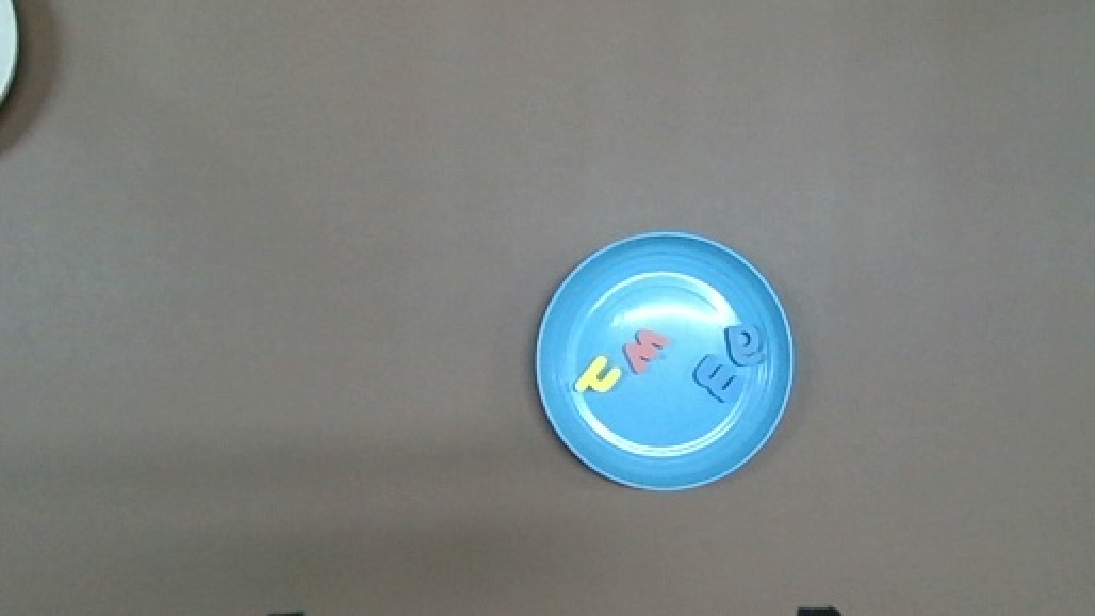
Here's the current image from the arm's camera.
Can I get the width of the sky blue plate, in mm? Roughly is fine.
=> 196 mm
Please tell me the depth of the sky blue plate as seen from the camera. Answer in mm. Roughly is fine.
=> 647 mm
